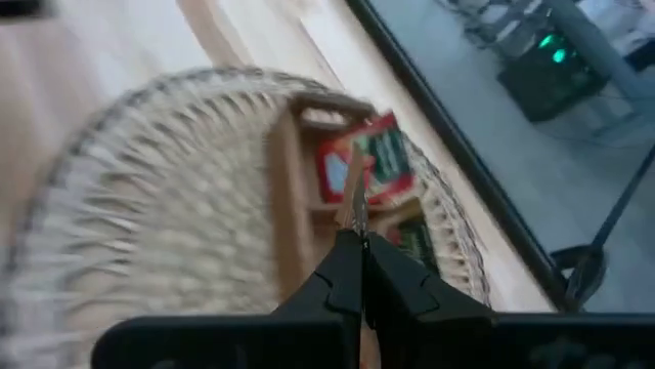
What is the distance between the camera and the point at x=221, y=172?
0.256 m

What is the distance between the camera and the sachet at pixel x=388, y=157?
0.251 m

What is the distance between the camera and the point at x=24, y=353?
0.166 m

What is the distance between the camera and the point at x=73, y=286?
0.186 m

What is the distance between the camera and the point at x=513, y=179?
1.970 m

